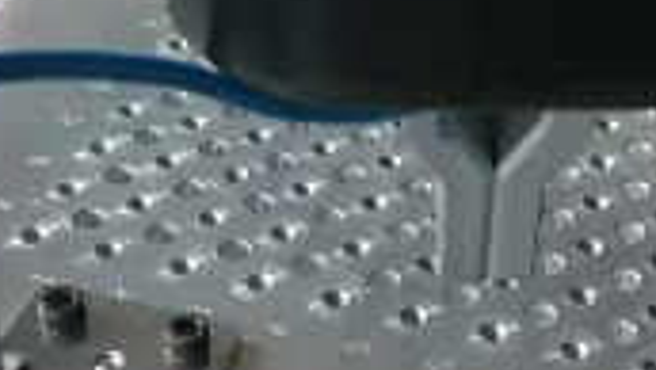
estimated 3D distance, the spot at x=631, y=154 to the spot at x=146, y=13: 0.168 m.
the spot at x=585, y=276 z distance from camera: 0.301 m.
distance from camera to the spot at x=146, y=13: 0.396 m.
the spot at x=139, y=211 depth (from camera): 0.317 m.
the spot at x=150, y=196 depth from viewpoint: 0.320 m.
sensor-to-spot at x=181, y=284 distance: 0.293 m.
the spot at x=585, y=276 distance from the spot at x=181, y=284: 0.105 m.
